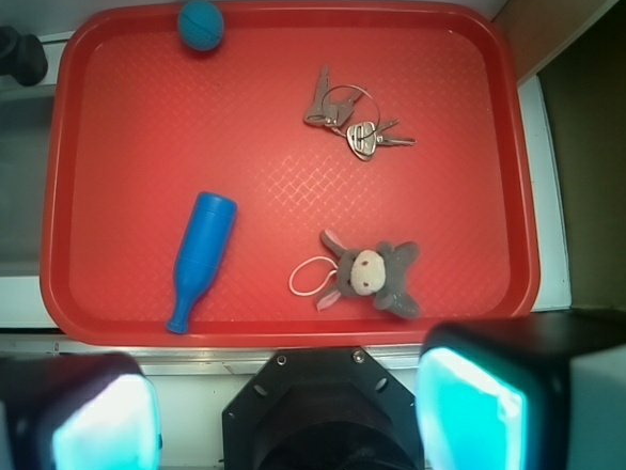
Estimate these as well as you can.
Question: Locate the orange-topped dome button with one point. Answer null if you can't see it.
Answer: null

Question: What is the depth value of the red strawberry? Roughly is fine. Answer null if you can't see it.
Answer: null

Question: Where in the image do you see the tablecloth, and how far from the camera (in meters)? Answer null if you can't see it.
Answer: null

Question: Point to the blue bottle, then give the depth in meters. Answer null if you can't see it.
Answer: x=202, y=256, 0.26 m

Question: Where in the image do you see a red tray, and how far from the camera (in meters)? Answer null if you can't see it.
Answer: x=126, y=130, 0.30 m

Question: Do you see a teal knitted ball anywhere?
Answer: Yes

